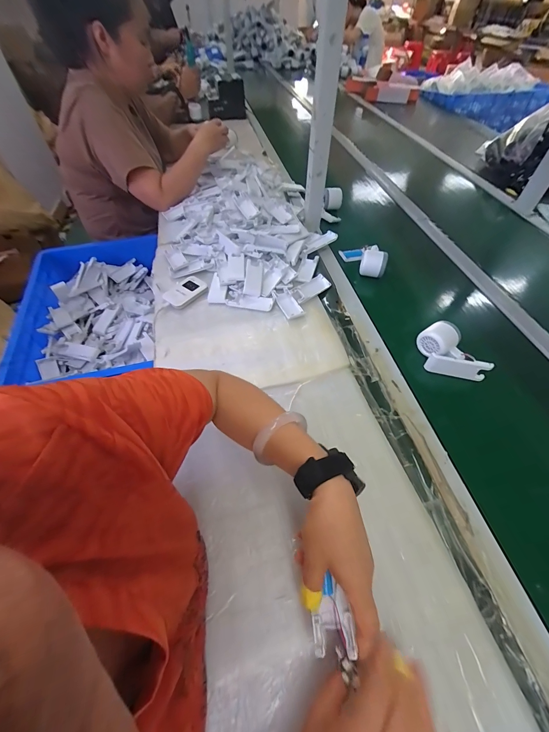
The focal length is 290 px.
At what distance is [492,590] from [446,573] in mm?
55

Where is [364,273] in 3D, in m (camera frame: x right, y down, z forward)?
(0.218, -0.224, 0.714)

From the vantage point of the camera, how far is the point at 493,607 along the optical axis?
33.9cm

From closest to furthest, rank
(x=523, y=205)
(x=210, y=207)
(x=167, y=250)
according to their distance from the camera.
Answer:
(x=167, y=250), (x=210, y=207), (x=523, y=205)

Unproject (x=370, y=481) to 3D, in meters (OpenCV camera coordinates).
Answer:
(0.139, 0.167, 0.425)

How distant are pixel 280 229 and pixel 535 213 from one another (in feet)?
2.67

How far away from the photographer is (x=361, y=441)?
463 millimetres

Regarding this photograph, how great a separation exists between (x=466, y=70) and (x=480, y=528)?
8.724ft

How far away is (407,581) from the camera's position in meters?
0.35

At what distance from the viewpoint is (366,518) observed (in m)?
0.40

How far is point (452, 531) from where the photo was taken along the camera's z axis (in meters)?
0.39

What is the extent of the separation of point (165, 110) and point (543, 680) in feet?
6.86

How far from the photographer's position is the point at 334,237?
30.19 inches

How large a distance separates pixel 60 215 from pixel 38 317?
2009 mm

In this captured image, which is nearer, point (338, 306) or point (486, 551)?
point (486, 551)

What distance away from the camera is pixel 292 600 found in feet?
1.11

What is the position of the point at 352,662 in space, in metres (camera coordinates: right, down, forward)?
(0.069, 0.263, 0.261)

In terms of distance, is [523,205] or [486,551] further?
[523,205]

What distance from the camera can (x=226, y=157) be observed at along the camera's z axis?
3.503ft

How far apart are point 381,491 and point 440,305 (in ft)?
1.89

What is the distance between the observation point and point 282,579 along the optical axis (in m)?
0.35

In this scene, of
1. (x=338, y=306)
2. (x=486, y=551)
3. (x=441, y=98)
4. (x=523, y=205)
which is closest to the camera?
(x=486, y=551)

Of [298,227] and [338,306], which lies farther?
[298,227]
